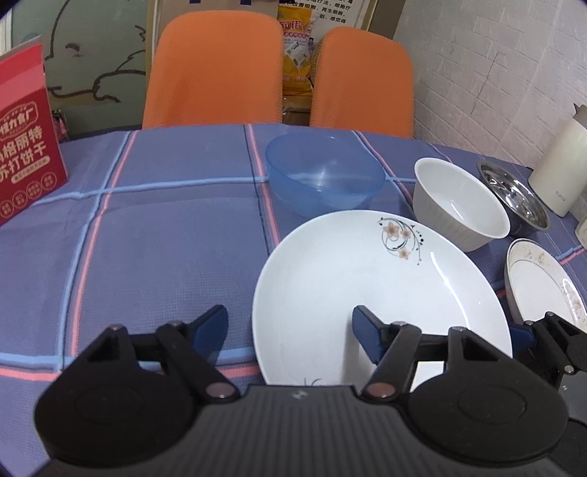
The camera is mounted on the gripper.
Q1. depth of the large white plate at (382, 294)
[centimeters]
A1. approximately 17.5cm

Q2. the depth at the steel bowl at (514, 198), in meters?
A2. approximately 0.318m

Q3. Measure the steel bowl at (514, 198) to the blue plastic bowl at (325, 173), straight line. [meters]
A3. approximately 0.302m

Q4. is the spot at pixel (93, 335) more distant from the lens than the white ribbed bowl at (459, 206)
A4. no

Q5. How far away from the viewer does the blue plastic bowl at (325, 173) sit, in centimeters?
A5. approximately 26.3cm

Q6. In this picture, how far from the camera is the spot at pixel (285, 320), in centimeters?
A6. approximately 14.6cm

